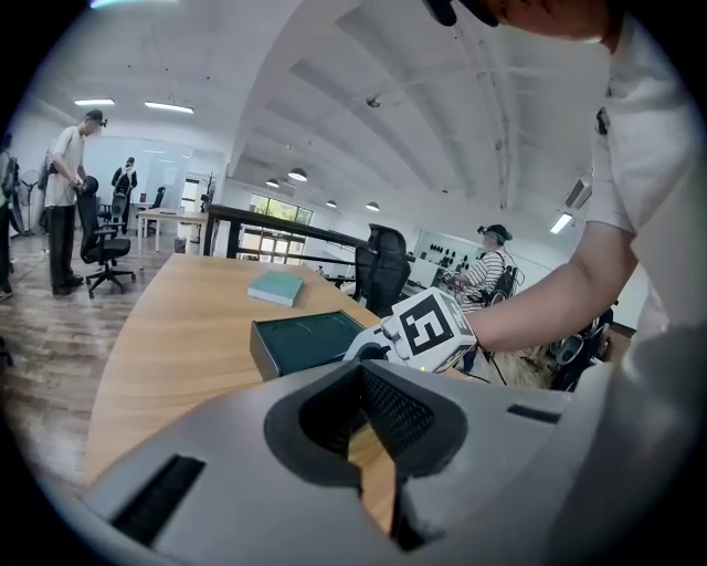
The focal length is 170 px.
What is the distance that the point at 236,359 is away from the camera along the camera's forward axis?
273 millimetres

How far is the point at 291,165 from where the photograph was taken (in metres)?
5.256

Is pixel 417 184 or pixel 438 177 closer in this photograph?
pixel 438 177

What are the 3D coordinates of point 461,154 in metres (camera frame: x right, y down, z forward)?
(2.356, -2.819, 2.814)

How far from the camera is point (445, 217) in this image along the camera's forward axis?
4.899m

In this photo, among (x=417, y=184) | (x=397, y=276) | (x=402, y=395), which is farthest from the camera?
(x=417, y=184)

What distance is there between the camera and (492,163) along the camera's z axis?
8.366 feet

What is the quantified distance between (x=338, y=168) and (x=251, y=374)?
21.578 ft

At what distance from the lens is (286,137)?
370.4 cm

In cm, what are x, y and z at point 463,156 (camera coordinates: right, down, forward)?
(243.1, -280.0, 284.7)

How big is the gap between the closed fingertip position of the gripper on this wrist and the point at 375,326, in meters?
0.137

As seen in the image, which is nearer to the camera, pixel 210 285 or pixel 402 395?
pixel 402 395

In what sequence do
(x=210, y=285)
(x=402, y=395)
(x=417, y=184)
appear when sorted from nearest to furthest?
(x=402, y=395), (x=210, y=285), (x=417, y=184)

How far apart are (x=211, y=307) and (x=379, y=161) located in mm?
5683

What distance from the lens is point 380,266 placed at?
41.85 inches

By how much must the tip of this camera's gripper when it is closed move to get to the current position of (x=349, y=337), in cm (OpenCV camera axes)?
(-2.1, 7.7, 26.2)

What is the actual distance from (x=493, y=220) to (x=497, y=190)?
1.018 meters

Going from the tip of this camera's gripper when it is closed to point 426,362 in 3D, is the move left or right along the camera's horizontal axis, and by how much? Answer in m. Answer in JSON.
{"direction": "right", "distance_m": 0.064}

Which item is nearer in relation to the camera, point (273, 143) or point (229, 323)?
point (229, 323)

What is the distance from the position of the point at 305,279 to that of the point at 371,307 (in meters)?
0.526

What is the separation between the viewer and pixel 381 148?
3.769 meters

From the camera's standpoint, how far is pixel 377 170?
498.3 centimetres

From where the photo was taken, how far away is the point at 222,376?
226 mm

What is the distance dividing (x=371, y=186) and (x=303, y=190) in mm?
2684

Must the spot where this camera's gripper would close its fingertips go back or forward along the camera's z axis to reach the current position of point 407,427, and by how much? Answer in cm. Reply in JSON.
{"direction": "back", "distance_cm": 5.0}

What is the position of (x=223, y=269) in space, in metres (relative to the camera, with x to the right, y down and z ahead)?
(-0.592, -0.052, 0.640)

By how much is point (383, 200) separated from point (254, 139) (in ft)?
15.692
